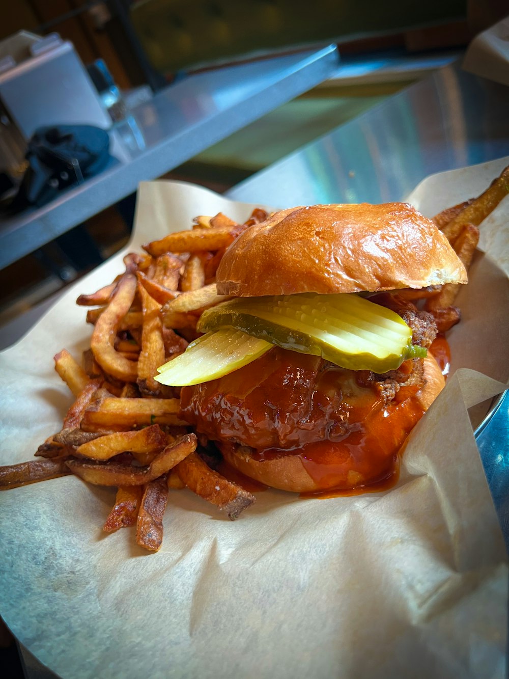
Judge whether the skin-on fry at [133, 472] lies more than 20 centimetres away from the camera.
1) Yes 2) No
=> 1
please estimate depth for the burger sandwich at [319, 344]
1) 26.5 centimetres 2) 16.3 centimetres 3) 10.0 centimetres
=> 1
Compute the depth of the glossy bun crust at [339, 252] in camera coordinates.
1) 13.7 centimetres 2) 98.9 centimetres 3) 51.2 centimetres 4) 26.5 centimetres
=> 4
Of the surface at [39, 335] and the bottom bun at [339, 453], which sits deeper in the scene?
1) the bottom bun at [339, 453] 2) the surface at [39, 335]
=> 2
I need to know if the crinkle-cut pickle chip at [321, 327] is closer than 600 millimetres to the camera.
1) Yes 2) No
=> 1
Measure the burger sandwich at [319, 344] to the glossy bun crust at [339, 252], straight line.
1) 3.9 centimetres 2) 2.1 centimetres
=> 1
